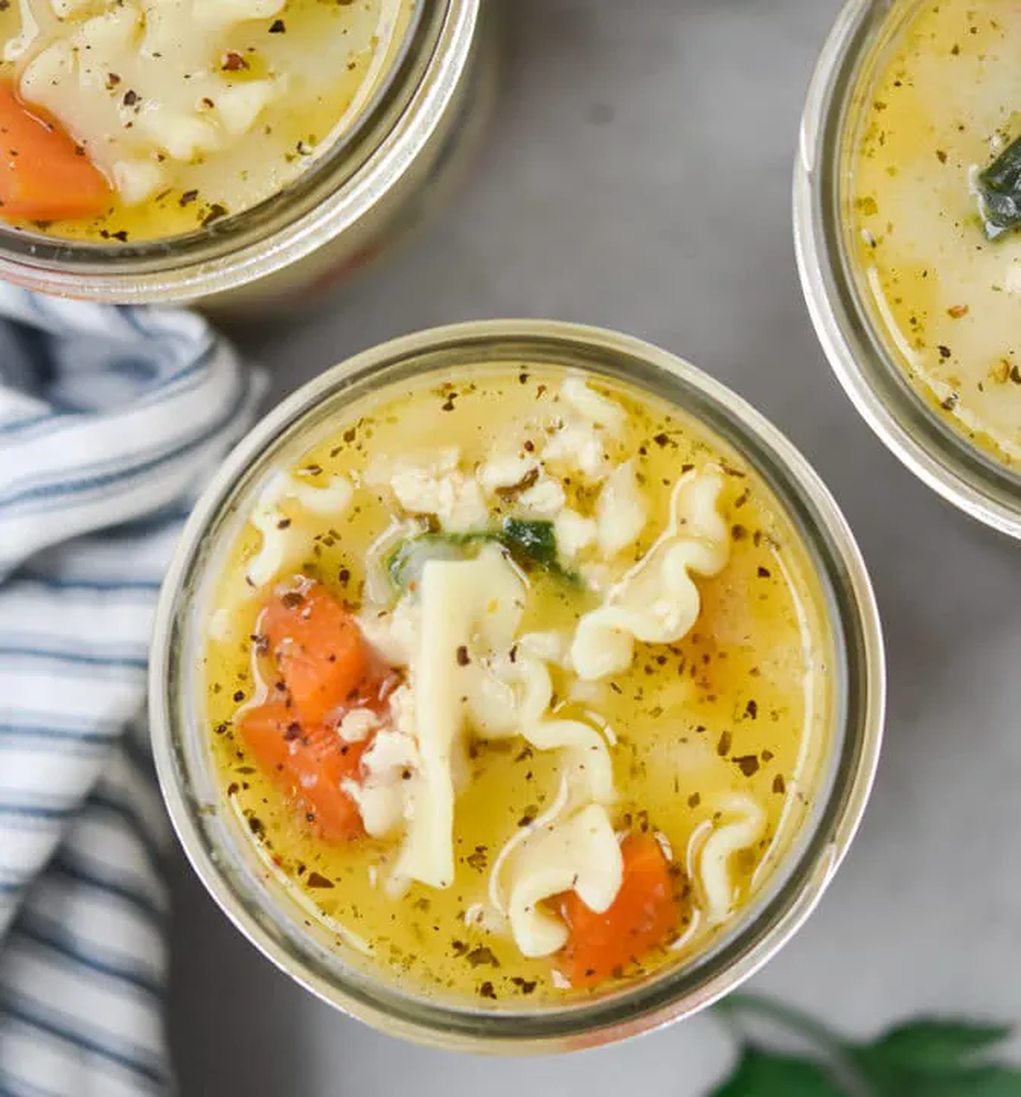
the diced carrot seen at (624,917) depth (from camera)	32.6 cm.
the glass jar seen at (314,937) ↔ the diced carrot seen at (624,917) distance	4.6 cm.
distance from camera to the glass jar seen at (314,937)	33.9 cm.
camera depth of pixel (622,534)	32.9 cm.
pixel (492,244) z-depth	37.2 cm.
